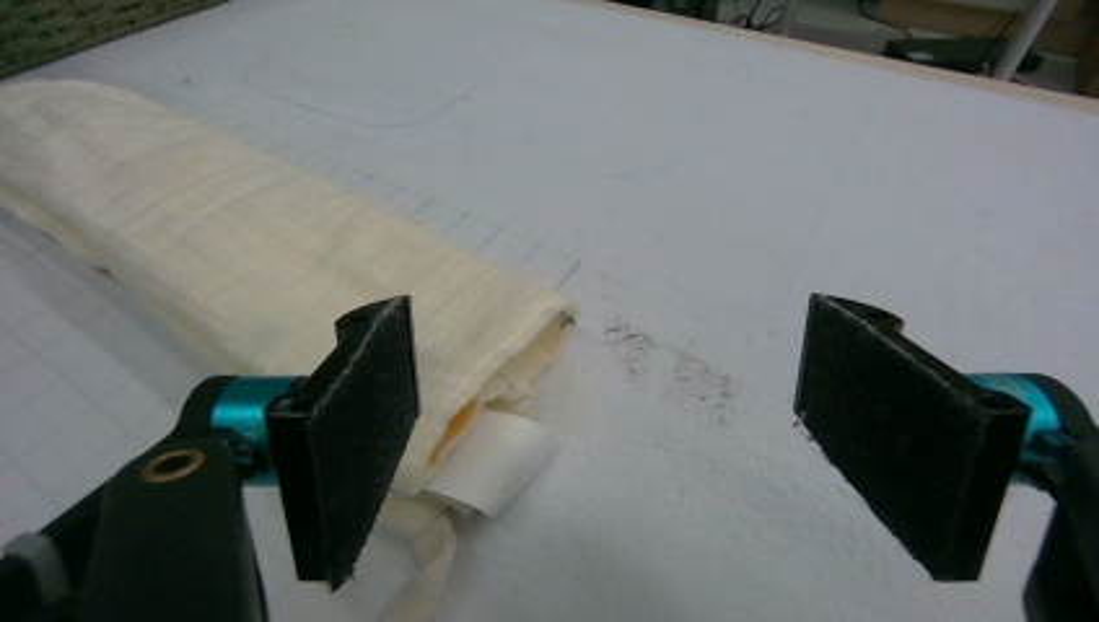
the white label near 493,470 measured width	2.3 centimetres
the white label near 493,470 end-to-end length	3.2 centimetres
